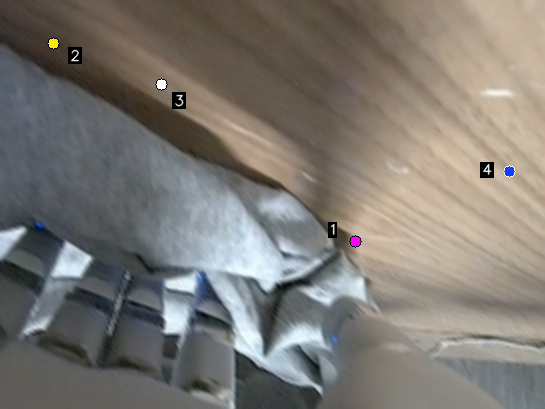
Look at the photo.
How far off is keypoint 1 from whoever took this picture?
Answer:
203 millimeters
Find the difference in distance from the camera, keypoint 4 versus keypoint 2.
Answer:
48 millimeters
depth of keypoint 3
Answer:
99 millimeters
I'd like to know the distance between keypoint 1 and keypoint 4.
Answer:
77 millimeters
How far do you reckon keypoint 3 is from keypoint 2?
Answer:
23 millimeters
